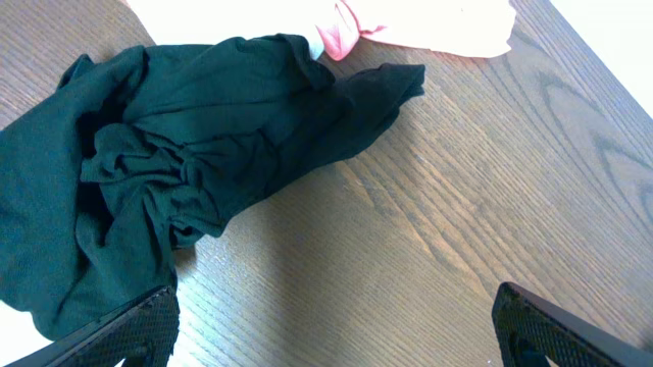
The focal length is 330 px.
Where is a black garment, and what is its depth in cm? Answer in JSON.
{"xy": [178, 128], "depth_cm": 19.5}
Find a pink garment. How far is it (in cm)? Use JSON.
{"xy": [459, 27], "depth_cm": 32.8}
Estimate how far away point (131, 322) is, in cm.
7.7
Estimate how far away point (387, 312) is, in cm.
28.5
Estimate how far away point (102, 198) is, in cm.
17.3
